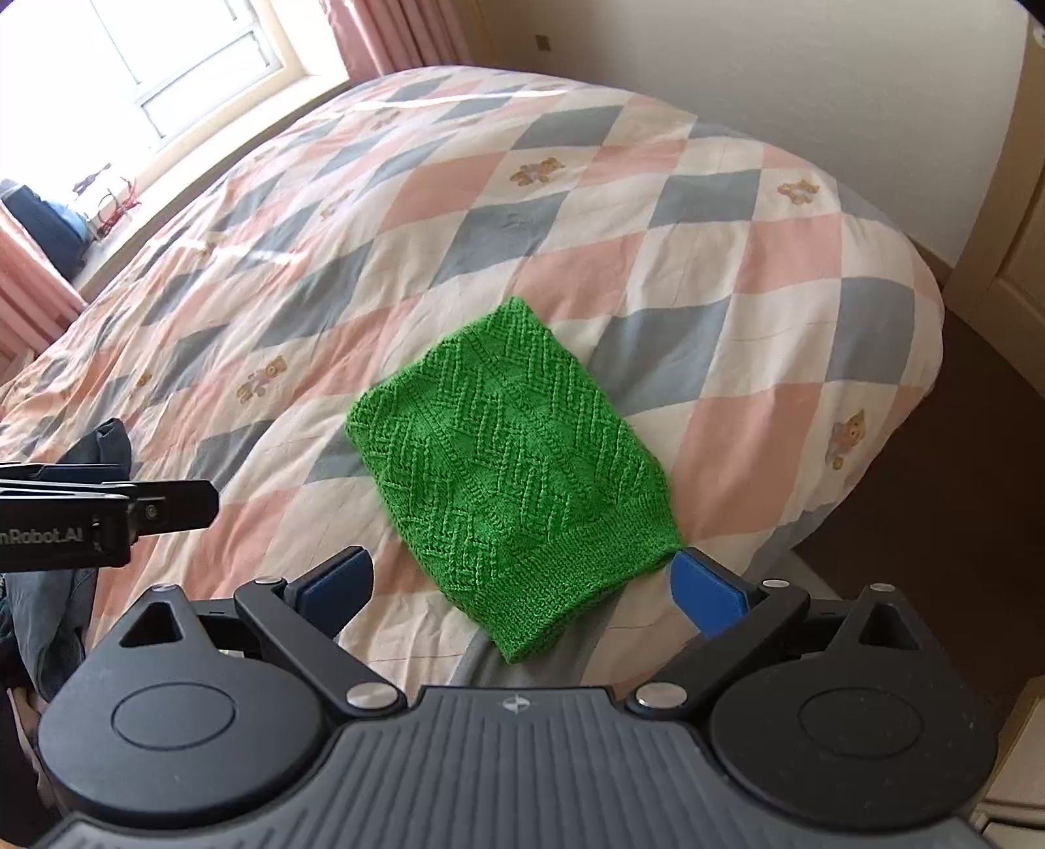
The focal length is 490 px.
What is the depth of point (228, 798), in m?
0.034
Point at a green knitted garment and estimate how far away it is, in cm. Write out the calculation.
Position in the image: (516, 488)
Edge pixels: (412, 551), (611, 406)
Span in pixels = sqrt((611 - 412)^2 + (551 - 406)^2) = 246 px
Physical span ≈ 19.8 cm
Depth = focal length * physical span / span in pixels = 490 * 19.8 / 246 = 39.4 cm
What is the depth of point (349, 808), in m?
0.037
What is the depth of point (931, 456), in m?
0.845
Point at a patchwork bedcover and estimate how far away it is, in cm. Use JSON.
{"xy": [745, 307], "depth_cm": 44.9}
